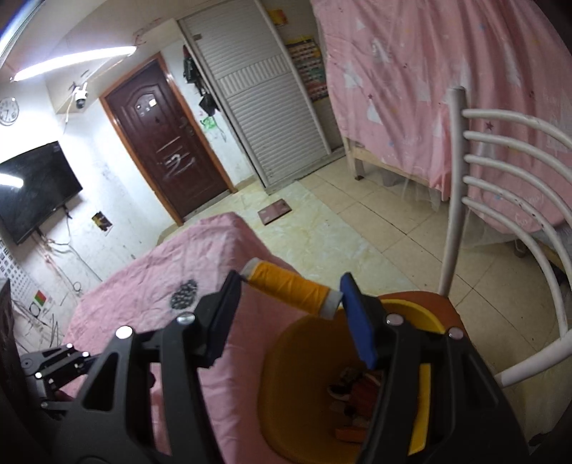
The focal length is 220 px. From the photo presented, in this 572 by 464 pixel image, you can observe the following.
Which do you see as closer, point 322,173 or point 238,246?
point 238,246

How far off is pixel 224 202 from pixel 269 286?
2565 millimetres

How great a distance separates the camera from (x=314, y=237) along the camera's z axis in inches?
55.67

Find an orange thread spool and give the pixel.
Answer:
[291, 291]

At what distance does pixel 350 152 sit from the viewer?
158.8 centimetres

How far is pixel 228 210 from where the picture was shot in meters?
2.29

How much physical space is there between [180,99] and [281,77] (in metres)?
1.16

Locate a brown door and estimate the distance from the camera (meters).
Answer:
(167, 150), 2.216 meters

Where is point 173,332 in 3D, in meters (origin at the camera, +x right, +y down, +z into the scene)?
(-0.043, 0.039, 0.065)

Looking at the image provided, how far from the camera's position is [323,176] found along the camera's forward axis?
79.61 inches

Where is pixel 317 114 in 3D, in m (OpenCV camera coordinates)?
(0.279, -1.092, 1.963)

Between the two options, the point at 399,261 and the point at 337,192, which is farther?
the point at 337,192

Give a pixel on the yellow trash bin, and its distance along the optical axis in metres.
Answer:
[286, 361], 0.251 metres

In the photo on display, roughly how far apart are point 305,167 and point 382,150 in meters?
1.05

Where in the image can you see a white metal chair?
[501,221]

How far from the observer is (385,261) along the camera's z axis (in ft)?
3.42

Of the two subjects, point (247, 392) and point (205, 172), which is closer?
point (247, 392)

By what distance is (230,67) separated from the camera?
4.894 feet

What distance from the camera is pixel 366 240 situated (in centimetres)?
120.7

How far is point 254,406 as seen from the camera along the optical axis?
5.53 inches

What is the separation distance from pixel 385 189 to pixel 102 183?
2.67 meters
